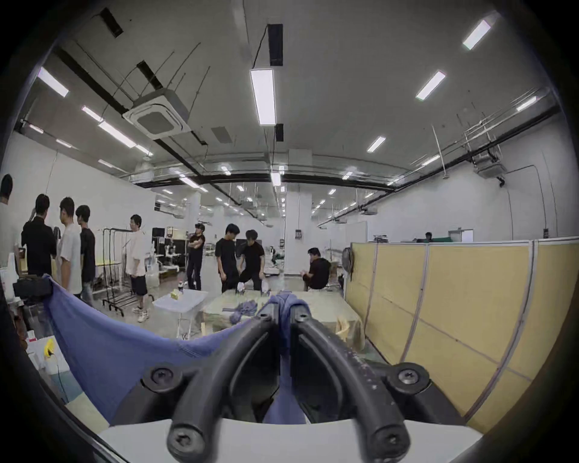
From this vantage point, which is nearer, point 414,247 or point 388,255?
point 414,247

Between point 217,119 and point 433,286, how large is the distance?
660.6cm

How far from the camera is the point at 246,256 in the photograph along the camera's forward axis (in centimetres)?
310.7

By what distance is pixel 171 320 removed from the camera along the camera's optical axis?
2203mm

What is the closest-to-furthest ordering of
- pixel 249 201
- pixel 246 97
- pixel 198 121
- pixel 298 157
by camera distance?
pixel 246 97 → pixel 198 121 → pixel 298 157 → pixel 249 201

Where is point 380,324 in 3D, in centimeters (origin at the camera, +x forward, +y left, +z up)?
(175.1, -113.0, -115.5)

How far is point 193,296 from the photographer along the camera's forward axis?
5.586 ft

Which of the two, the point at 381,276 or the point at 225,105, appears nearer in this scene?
the point at 381,276

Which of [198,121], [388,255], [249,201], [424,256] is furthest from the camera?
[249,201]

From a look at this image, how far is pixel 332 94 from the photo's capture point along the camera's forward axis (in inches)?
138.59

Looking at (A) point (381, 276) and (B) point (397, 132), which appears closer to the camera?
(A) point (381, 276)

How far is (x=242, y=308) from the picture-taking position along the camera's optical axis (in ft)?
6.45

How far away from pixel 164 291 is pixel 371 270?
461.1 cm

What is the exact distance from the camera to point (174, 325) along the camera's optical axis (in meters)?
2.08

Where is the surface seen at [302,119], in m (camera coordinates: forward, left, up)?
(4.859, -0.402, 3.692)

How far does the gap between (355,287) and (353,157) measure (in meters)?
6.50

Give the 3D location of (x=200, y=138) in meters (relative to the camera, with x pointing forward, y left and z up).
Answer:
(5.660, 3.622, 3.800)

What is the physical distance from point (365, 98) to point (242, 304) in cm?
549.3

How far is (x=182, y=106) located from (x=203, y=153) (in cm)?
551.3

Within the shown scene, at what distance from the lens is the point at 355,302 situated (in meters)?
2.61

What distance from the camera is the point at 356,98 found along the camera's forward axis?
3.50 m

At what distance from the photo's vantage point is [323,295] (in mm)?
2779

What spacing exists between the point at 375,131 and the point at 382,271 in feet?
17.52
